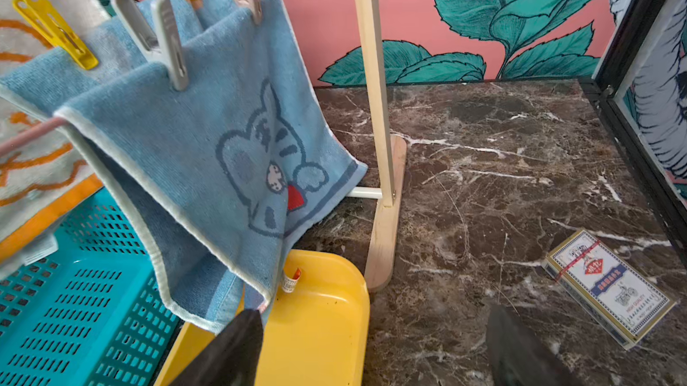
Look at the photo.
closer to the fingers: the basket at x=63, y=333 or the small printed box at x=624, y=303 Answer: the small printed box
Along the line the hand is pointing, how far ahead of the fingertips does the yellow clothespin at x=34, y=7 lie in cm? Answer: 16.4 cm
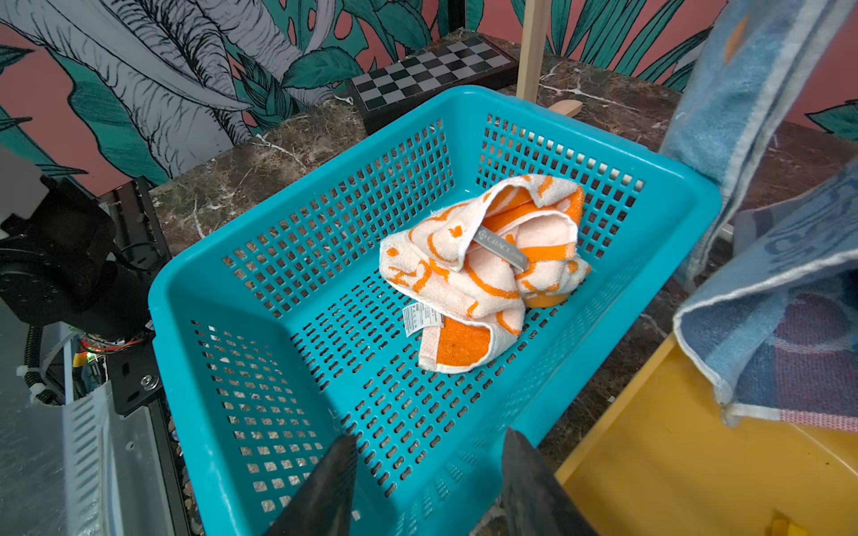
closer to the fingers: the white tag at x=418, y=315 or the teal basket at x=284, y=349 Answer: the white tag
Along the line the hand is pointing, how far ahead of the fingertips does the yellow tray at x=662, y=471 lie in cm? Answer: 6.6 cm
